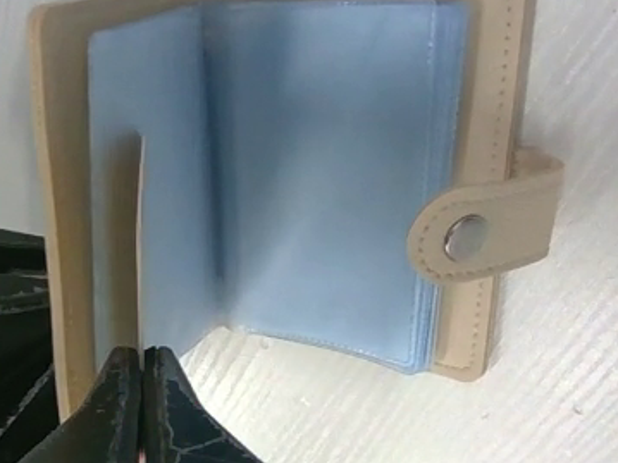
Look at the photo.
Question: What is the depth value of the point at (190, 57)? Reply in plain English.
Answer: From the viewpoint of this photo, the point at (190, 57) is 18.6 centimetres away.

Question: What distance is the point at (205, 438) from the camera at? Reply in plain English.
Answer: From the viewpoint of this photo, the point at (205, 438) is 9.3 centimetres away.

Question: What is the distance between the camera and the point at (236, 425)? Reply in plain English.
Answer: The point at (236, 425) sits 25.2 centimetres from the camera.

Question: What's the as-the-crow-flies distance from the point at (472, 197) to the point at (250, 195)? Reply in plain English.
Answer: The point at (250, 195) lies at a distance from the point at (472, 197) of about 6.5 centimetres.

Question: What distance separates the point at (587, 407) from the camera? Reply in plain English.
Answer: From the lens, the point at (587, 407) is about 20.4 centimetres away.

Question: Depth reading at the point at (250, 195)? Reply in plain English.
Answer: The z-distance from the camera to the point at (250, 195) is 20.4 centimetres.

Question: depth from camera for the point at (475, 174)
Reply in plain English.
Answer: Along the camera's viewing axis, the point at (475, 174) is 18.4 centimetres out.

